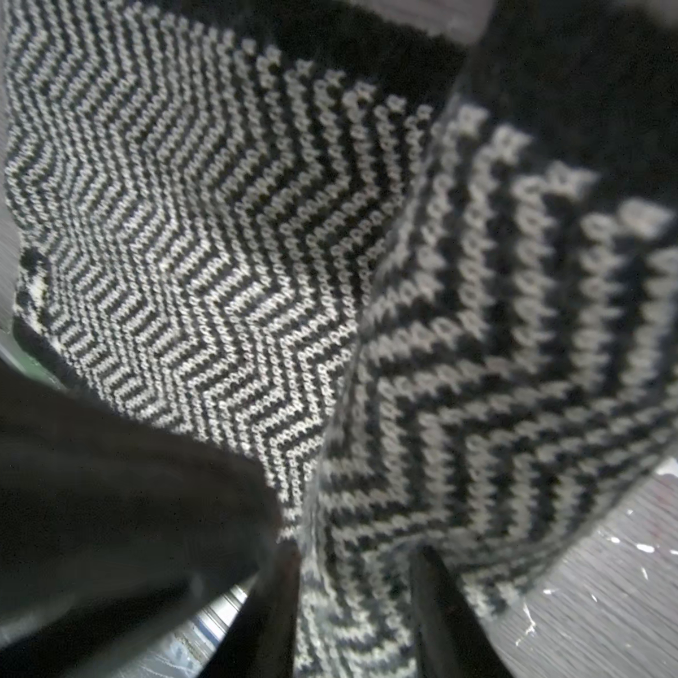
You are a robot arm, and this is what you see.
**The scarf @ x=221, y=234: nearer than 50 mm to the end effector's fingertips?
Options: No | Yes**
No

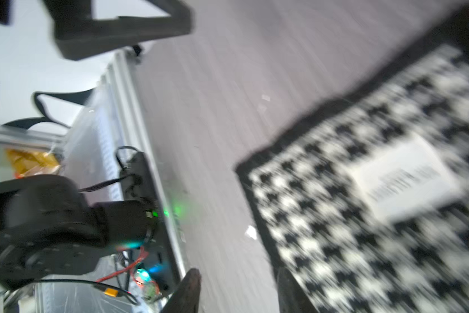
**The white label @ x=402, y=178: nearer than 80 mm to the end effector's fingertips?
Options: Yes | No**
No

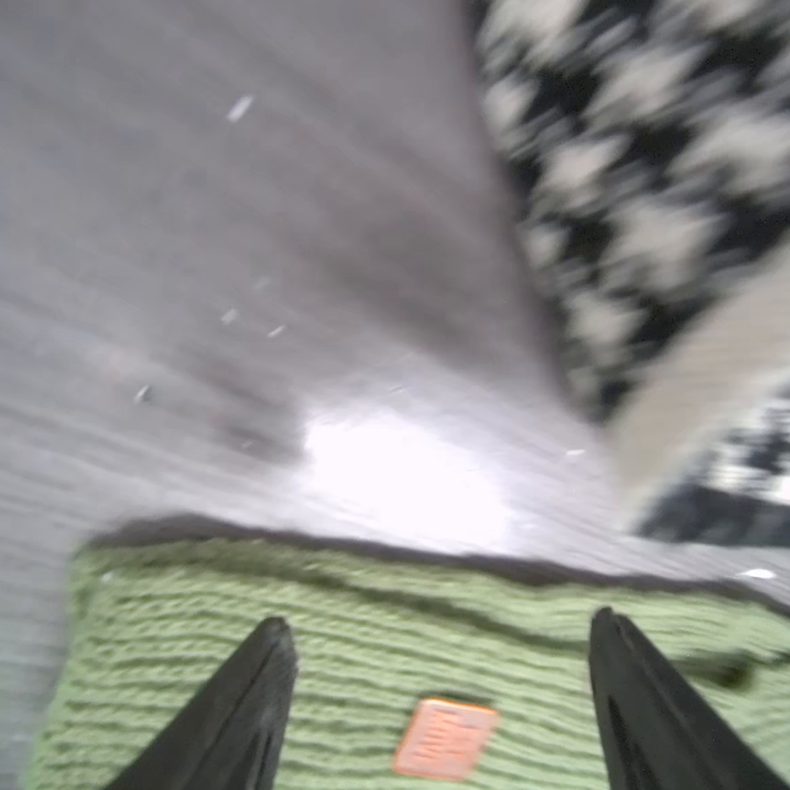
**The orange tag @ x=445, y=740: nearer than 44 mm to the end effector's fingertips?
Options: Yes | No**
No

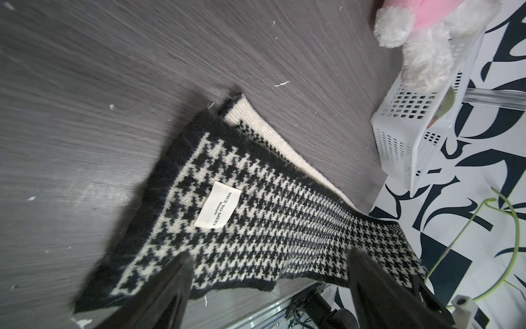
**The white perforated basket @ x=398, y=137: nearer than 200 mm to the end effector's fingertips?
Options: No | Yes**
No

